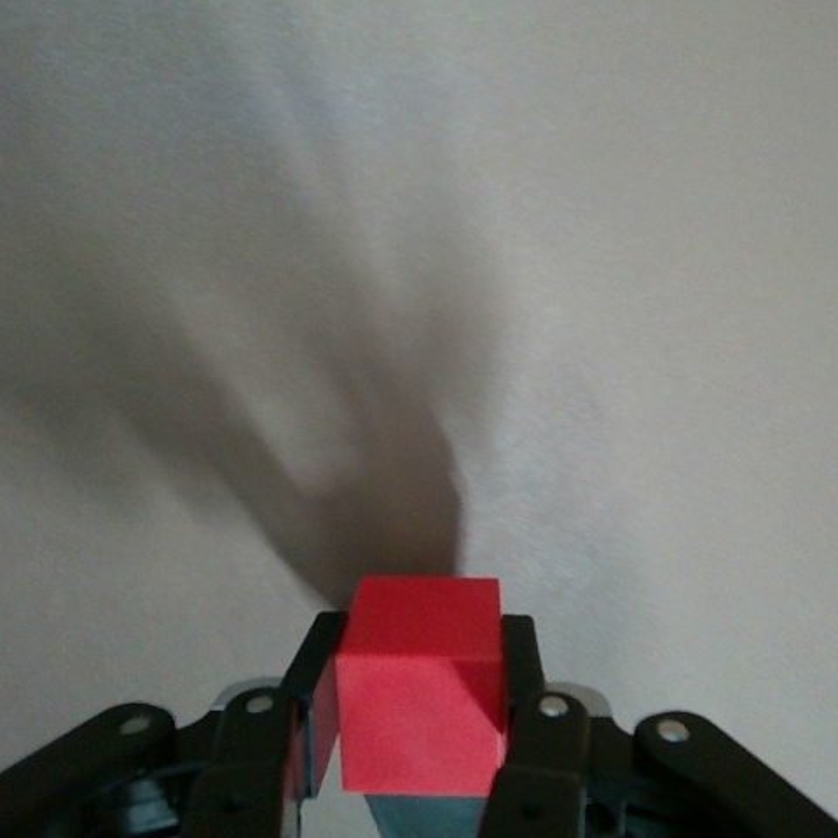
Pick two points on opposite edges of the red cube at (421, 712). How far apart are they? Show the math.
Real span ~ 4.8 cm
Edges: (421, 576), (421, 795)
Apparent span = 795 - 576 = 219 px
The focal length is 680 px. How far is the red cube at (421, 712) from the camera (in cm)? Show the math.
Distance = focal length * real span / apparent span = 680 * 4.8 / 219 = 14.9 cm
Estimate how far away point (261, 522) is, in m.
0.176
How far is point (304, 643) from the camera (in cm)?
14.4
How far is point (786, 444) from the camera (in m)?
0.194
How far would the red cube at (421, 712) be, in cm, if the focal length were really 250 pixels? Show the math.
Distance = focal length * real span / apparent span = 250 * 4.8 / 219 = 5.5 cm
